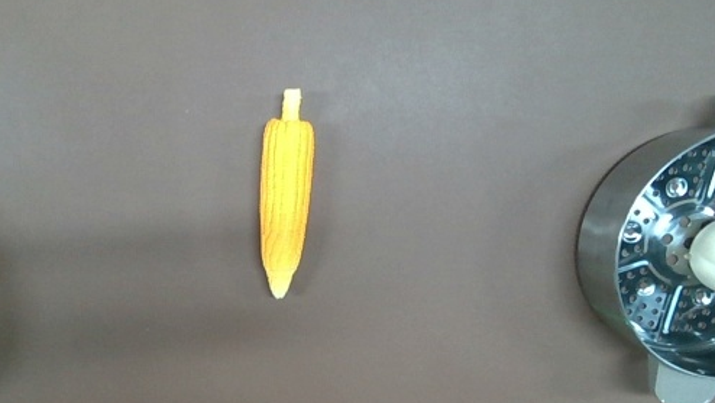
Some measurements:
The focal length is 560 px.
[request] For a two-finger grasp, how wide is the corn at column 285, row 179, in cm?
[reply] 4.7 centimeters or so.
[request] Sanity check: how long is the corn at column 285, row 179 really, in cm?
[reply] It measures roughly 20.9 centimeters.
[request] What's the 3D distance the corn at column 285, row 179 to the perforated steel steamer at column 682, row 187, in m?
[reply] About 0.406 meters apart.
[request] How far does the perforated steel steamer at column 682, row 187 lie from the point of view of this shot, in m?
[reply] Looks like 0.567 meters.
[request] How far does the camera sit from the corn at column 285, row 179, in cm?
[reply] The corn at column 285, row 179 sits about 54.7 centimeters away.
